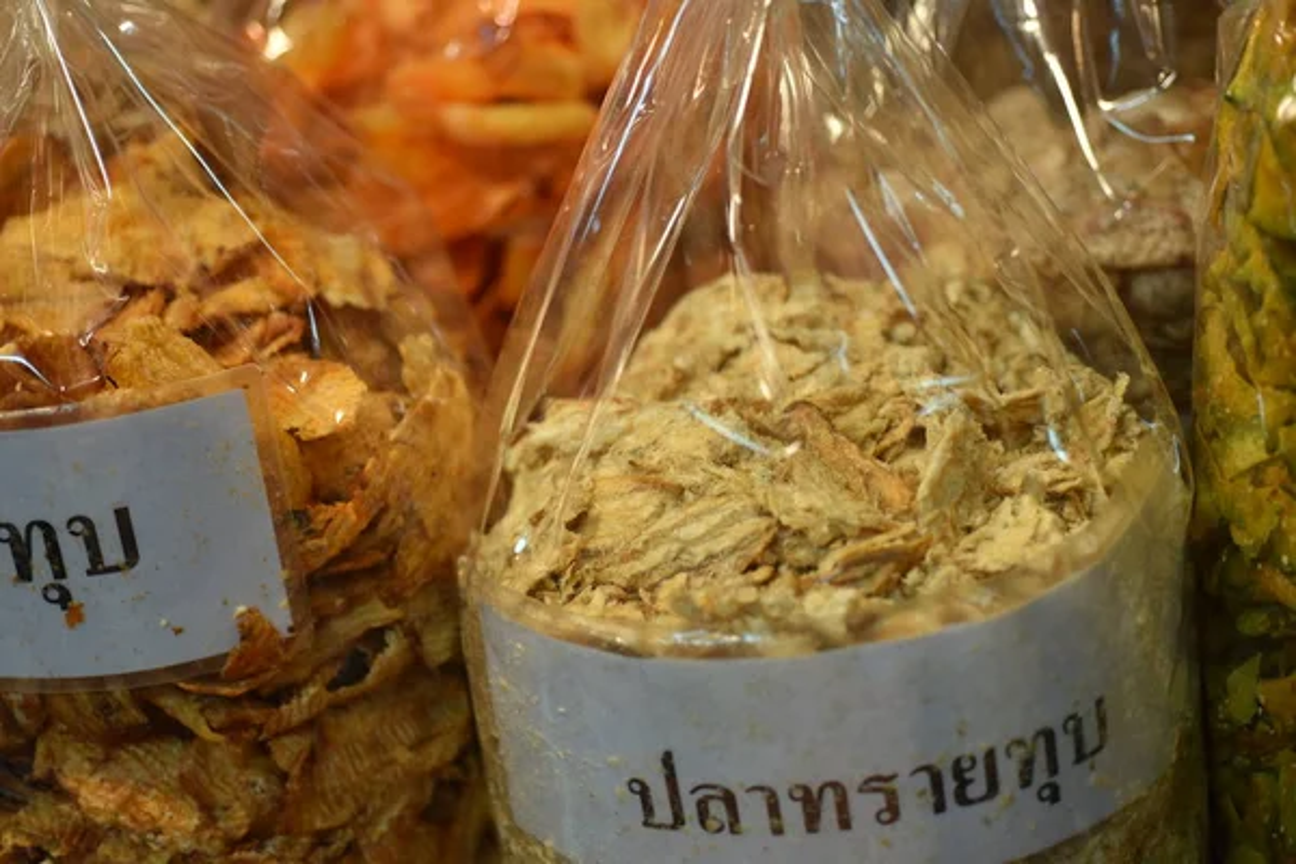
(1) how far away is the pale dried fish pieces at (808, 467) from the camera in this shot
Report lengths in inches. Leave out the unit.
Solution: 21.6
